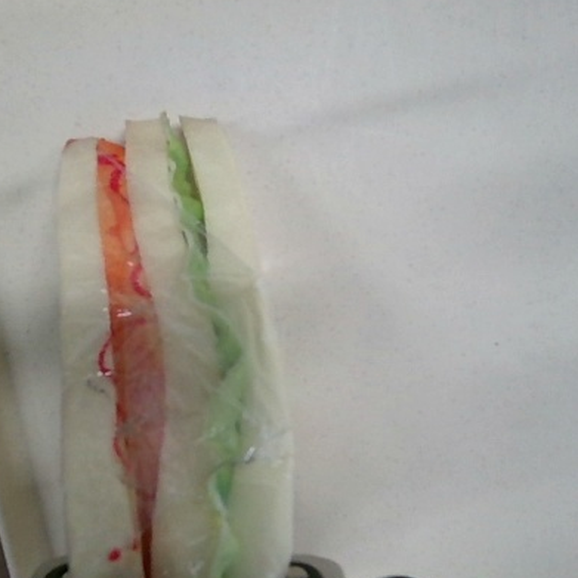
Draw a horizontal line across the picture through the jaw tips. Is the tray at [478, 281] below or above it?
In the picture, the tray at [478, 281] is above the jaw tips.

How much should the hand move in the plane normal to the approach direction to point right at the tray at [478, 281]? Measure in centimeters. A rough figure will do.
It's 9 cm right and 7 cm up in the gripper's frame.

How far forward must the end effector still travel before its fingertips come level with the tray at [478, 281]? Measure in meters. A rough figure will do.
The tray at [478, 281] is 0.04 m ahead.

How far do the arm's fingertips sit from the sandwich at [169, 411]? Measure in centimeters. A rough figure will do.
I'd put it at 7 cm.

